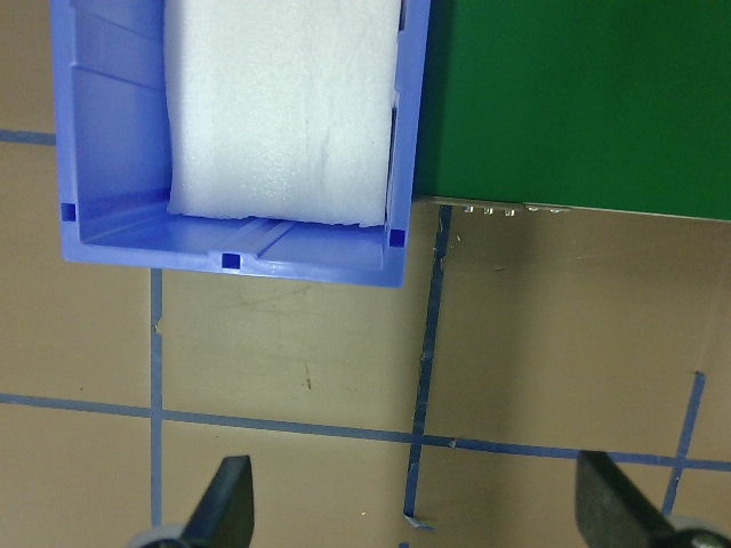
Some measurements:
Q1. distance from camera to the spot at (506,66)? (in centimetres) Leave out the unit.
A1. 34.2

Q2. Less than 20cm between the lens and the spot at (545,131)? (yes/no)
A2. No.

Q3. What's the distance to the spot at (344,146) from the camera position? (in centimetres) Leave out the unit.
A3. 39.3

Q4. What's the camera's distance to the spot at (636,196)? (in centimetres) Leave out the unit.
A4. 35.5

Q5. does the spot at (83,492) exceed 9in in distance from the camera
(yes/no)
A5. Yes.

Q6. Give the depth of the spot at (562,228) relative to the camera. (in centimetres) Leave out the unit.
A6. 43.5

